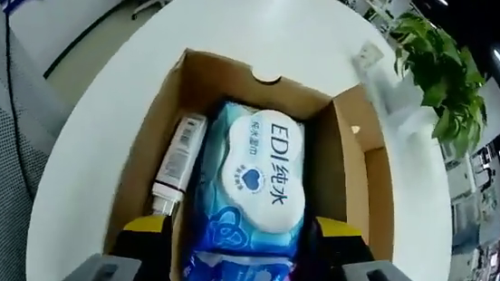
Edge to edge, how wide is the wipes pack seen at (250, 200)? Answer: 8.5 cm
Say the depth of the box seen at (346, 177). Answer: 13.8 cm
